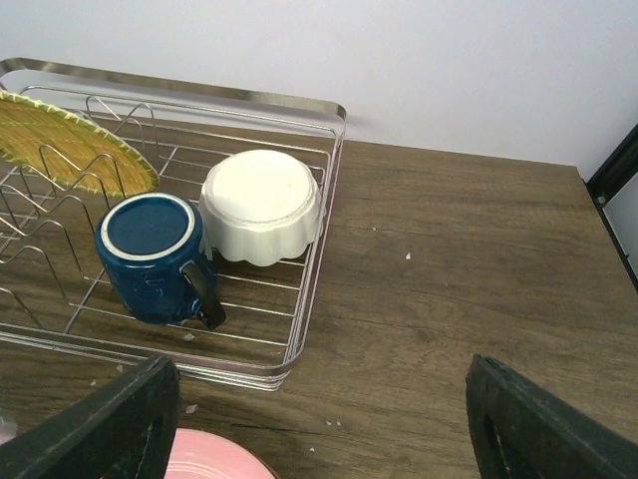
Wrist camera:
measured depth of the spot at column 635, row 129: 0.51 m.
measured depth of the spot at column 362, row 214: 0.48 m.
measured depth of the spot at column 506, row 82: 0.48 m.
measured depth of the spot at column 125, row 105: 0.56 m.
measured depth of the spot at column 41, row 287: 0.39 m.
measured depth of the spot at column 483, row 408: 0.08 m.
camera-to-spot at column 438, row 230 distance: 0.48 m.
